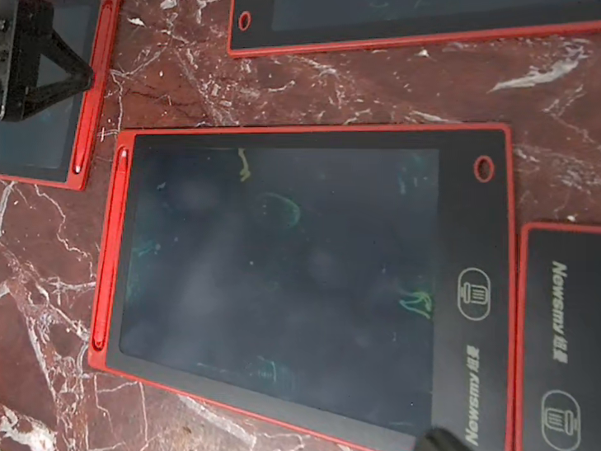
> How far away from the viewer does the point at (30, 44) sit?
About 26.5 centimeters.
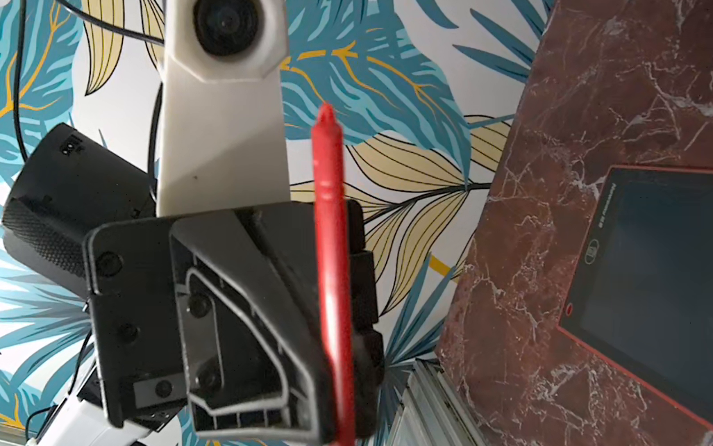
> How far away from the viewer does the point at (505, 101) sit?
About 70.3 centimeters.
